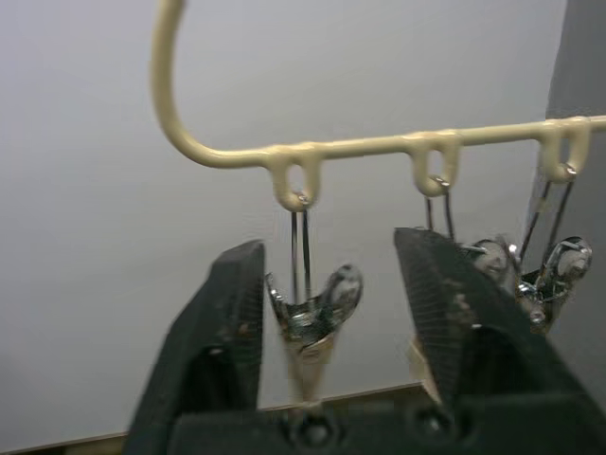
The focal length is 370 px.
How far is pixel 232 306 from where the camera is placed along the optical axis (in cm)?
7.3

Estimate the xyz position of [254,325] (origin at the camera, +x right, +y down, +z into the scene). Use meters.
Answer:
(-0.012, 0.022, 0.082)

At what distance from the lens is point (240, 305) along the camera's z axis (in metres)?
0.074

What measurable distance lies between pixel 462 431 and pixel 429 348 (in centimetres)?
3.0

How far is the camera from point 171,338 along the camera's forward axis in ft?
0.230

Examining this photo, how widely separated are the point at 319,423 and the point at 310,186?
0.422 ft

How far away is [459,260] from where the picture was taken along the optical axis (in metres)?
0.081

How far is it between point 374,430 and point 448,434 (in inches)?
0.40

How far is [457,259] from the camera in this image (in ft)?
0.265

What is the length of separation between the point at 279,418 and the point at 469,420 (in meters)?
0.028

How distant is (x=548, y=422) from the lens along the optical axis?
0.053m

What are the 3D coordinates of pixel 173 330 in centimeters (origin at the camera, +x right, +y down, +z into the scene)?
(-2.6, 2.0, 7.1)

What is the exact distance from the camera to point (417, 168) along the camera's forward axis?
19.0 centimetres

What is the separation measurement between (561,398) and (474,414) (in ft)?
0.048

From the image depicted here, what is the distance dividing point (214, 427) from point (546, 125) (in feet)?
0.634

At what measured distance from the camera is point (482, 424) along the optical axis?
0.053 metres

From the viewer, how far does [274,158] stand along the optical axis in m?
0.161

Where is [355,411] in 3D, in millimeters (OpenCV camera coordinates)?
(7, 28, 55)
